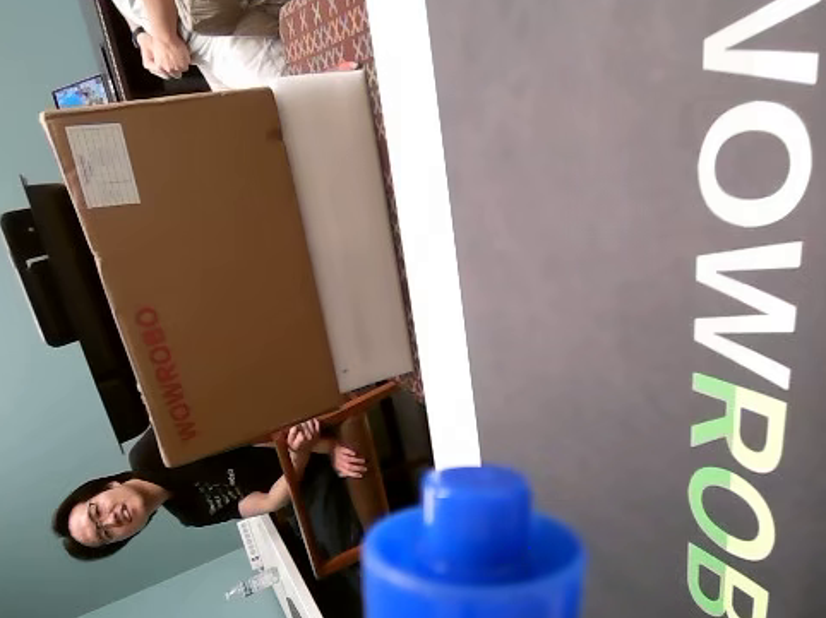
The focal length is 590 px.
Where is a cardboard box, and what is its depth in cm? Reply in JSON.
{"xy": [191, 274], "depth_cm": 66.3}
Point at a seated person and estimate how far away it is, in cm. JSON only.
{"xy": [167, 495], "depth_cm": 192.2}
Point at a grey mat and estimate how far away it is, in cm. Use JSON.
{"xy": [593, 204], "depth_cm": 25.6}
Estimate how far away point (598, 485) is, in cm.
31.4
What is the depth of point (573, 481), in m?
0.33
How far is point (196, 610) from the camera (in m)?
3.04
